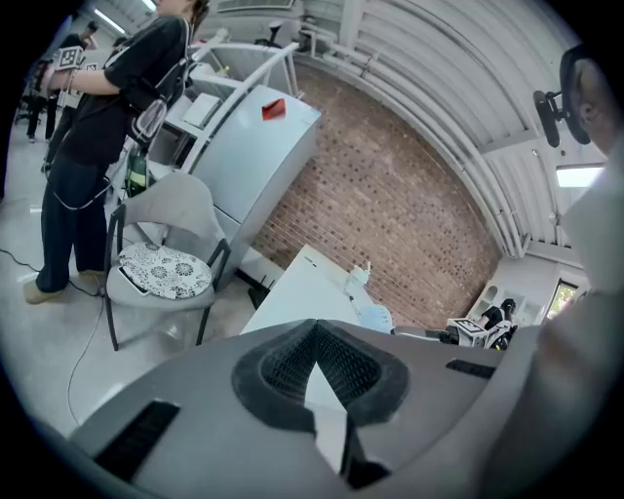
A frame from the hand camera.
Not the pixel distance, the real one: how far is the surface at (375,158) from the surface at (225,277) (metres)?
Approximately 1.83m
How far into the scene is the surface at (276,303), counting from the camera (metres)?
Approximately 0.33m
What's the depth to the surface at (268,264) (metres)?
Approximately 1.50m
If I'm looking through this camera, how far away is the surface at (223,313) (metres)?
Approximately 0.99m
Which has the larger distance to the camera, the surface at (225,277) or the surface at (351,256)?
The surface at (351,256)
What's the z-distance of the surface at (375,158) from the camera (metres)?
Approximately 1.33m
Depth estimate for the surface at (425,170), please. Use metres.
Approximately 1.34m
